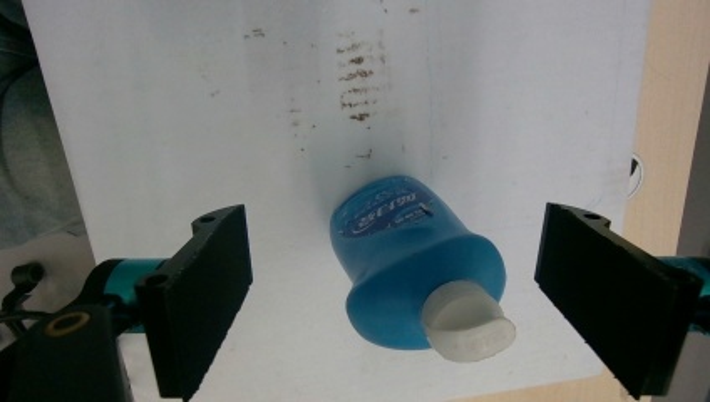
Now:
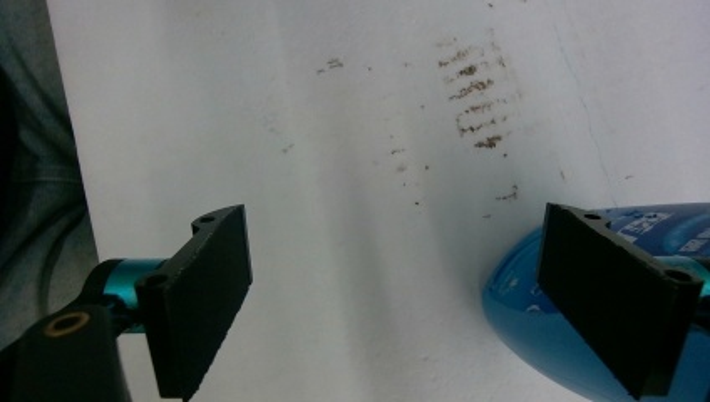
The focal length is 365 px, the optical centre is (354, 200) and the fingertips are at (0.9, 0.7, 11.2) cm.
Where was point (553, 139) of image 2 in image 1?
[403, 123]
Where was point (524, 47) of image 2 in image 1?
[402, 51]
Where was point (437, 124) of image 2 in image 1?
[327, 97]
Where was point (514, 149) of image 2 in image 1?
[376, 125]
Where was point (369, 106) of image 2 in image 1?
[279, 72]
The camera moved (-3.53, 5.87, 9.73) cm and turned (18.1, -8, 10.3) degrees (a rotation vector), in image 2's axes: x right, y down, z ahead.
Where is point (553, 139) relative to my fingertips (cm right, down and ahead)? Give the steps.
In image 1: (403, 123)
Lens distortion: small
With the camera's turn undone = (403, 123) rotated by (-18.1, 8, -10.3) degrees = (450, 226)
Shift in x = 450 - 553 = -103 px
Pixels from centre = 450 - 354 = 96 px
Depth = (focal length × move right - pixels from centre × move ahead) / shift = (365 × (-3.53) - 96 × 9.73) / (-103) = (-1288.45 - 934.08) / (-103) = -2222.53 / (-103) = 21.6 cm
Right of the camera = (x - centre x) × depth / focal length = (553 - 354) × 21.6 / 365 = 11.8 cm
Down from the camera = (y - centre y) × depth / focal length = (139 - 200) × 21.6 / 365 = -3.6 cm
From the fingertips = (right, down, depth) - fingertips = (11.8, -3.6, 21.6) - (0.9, 0.7, 11.2) = (10.9, -4.3, 10.4) cm
Is that point where the fingertips would close? no
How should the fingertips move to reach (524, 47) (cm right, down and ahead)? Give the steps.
In image 1: (402, 51)
Lens distortion: small
With the camera's turn undone = (402, 51) rotated by (-18.1, 8, -10.3) degrees = (433, 161)
Shift in y = 161 - 47 = 114 px
Pixels from centre = 161 - 200 = -39 px
Depth = (focal length × move down - pixels from centre × move ahead) / shift = (365 × 5.87 - (-39) × 9.73) / 114 = (2142.55 - (-379.47)) / 114 = 2522.02 / 114 = 22.1 cm
Right of the camera = (x - centre x) × depth / focal length = (524 - 354) × 22.1 / 365 = 10.3 cm
Down from the camera = (y - centre y) × depth / focal length = (47 - 200) × 22.1 / 365 = -9.3 cm
From the fingertips = (right, down, depth) - fingertips = (10.3, -9.3, 22.1) - (0.9, 0.7, 11.2) = (9.4, -10.0, 10.9) cm
Is that point where the fingertips would close? no
